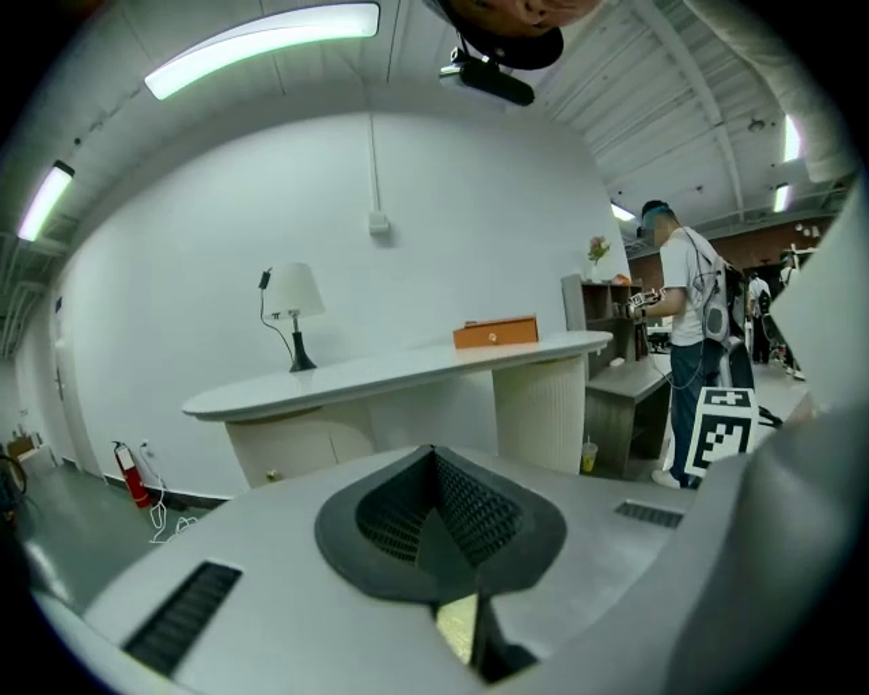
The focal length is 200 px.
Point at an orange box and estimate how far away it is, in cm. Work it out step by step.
Position in the image: (505, 331)
Edge pixels: (453, 336), (537, 328)
Apparent size = sqrt((537 - 453)^2 + (336 - 328)^2) = 84 px
Real size ≈ 23.6 cm
Depth = focal length * real size / apparent size = 200 * 23.6 / 84 = 56.2 cm
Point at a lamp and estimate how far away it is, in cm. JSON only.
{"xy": [291, 295], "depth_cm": 56.4}
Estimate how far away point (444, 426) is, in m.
0.927
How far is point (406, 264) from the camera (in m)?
0.869
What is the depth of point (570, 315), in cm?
101.9
